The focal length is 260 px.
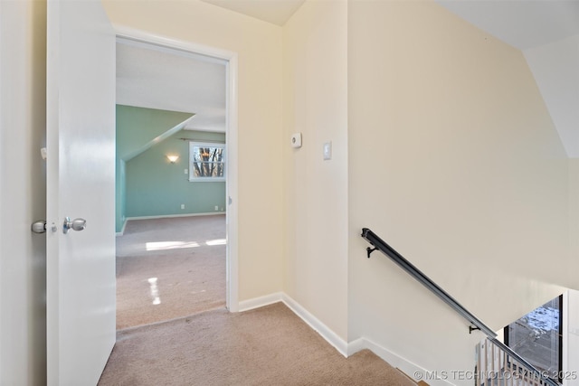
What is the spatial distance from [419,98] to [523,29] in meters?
1.48

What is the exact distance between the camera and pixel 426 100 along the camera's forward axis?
6.21 ft

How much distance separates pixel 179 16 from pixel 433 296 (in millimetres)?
2844

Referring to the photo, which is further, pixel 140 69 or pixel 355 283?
pixel 140 69

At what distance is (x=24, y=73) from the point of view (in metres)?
0.91

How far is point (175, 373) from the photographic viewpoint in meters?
1.37

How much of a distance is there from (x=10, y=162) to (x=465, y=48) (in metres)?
3.03

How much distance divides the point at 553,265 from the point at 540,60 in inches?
101

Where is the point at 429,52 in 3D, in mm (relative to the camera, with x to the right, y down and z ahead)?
(1048, -1051, 1913)

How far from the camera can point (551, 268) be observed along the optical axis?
3311 mm

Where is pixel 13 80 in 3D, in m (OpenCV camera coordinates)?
(-0.91, -0.37, 0.84)

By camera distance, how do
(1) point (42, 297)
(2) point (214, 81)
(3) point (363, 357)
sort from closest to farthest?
1. (1) point (42, 297)
2. (3) point (363, 357)
3. (2) point (214, 81)

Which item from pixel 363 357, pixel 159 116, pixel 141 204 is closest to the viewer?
pixel 363 357

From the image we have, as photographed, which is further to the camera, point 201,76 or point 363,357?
point 201,76

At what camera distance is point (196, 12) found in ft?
6.20

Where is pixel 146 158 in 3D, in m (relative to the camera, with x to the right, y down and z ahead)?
(-3.92, -0.94, 6.98)

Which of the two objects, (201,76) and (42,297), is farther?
(201,76)

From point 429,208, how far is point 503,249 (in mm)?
1467

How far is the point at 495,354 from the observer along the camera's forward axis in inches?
100

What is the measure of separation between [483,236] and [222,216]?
6571 mm

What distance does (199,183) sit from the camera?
7879 mm

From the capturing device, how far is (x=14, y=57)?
2.79ft

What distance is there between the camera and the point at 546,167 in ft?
10.2
